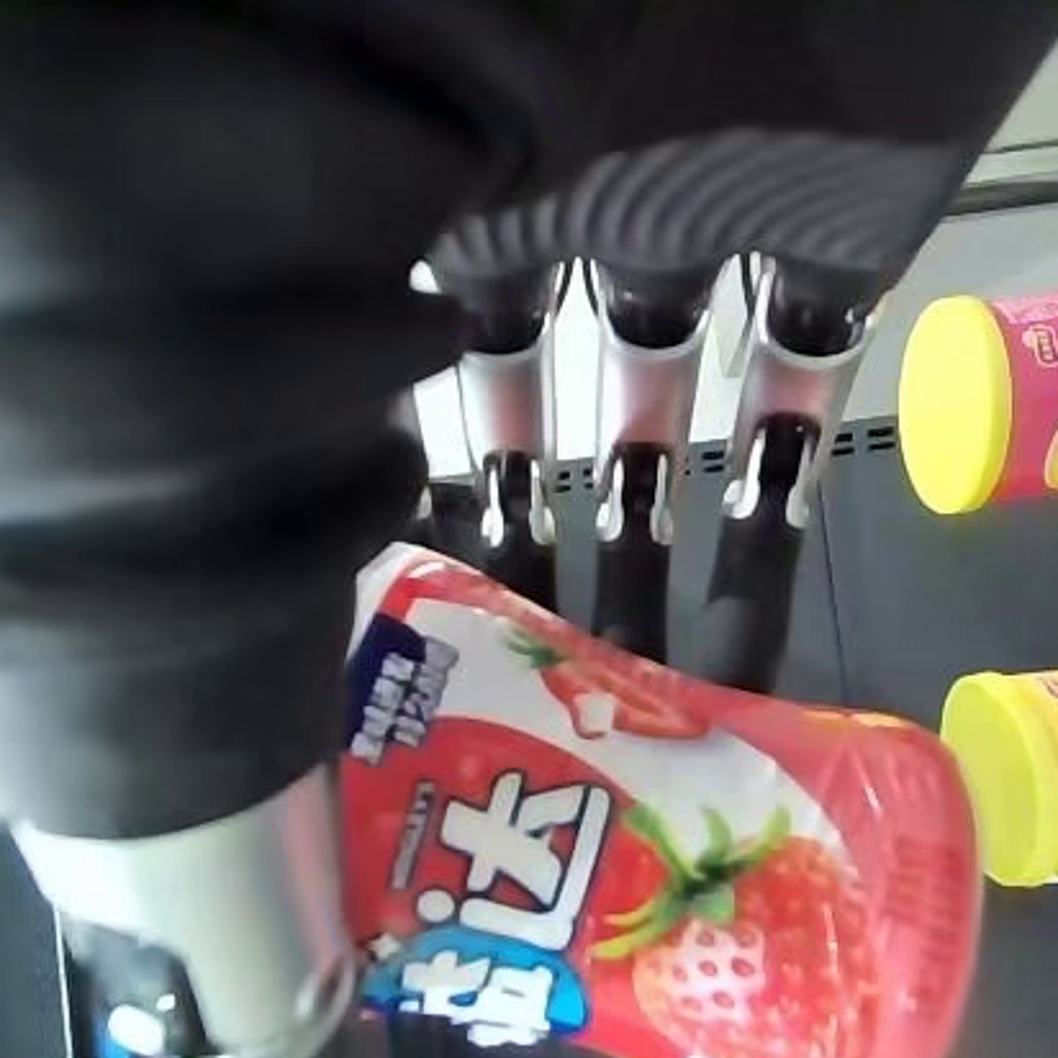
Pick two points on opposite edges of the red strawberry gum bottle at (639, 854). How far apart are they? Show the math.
Physical size ≈ 4.9 cm
Opposite edges: (575, 1040), (699, 684)
Apparent size = √((699 − 575)² + (1040 − 684)²) = 377 px
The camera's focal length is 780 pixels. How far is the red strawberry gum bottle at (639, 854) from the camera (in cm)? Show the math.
Distance = focal length × physical size ÷ apparent size = 780 × 4.9 ÷ 377 = 10.1 cm
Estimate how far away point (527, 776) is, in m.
0.097
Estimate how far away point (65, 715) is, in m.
0.057
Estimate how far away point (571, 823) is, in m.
0.096
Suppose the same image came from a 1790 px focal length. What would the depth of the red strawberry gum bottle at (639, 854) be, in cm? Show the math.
Distance = focal length × physical size ÷ apparent size = 1790 × 4.9 ÷ 377 = 23.3 cm
